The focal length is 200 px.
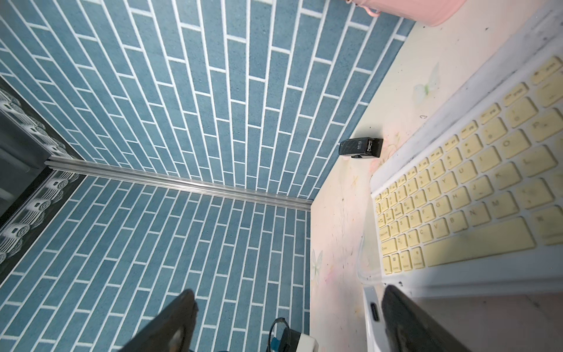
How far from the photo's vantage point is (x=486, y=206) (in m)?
0.147

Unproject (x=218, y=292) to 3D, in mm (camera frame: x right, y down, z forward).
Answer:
(-195, 305, 584)

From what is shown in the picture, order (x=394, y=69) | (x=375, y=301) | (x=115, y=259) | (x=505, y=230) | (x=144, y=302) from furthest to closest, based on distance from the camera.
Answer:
(x=115, y=259) > (x=144, y=302) > (x=394, y=69) > (x=375, y=301) > (x=505, y=230)

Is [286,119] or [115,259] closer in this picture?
[286,119]

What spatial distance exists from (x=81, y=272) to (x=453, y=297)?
0.829 m

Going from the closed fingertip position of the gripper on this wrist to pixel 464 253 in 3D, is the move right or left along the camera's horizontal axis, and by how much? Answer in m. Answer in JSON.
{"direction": "right", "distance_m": 0.143}

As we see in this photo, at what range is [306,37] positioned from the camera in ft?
1.133

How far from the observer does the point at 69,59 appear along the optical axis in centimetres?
41.9

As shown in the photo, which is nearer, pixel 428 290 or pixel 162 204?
pixel 428 290

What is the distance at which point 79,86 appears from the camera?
1.534 feet

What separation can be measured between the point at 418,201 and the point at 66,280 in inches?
33.29

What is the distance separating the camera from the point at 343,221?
1.405 feet

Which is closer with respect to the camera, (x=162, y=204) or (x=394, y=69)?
(x=394, y=69)

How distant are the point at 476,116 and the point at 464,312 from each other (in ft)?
0.506

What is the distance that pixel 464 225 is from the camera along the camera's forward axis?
16.0 cm

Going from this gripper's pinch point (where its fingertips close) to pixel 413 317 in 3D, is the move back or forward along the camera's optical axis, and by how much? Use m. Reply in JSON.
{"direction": "back", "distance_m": 0.023}

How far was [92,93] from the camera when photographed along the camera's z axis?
0.480 metres

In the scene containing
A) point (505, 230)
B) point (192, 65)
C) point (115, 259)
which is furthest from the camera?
point (115, 259)

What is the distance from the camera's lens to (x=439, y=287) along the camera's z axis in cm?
17.6

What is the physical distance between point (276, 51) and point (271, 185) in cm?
42.5

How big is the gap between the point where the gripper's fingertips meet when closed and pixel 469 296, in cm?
16.4

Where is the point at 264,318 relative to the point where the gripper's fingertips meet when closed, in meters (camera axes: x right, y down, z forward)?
(-0.056, 0.315, 0.475)

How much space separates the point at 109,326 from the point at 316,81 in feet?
2.467

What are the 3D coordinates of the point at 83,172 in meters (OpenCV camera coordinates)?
(-0.719, -0.034, 0.707)

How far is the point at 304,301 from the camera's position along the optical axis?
23.93 inches

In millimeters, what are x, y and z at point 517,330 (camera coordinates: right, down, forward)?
(155, 92, 131)

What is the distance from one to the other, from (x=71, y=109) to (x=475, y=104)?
82.1 centimetres
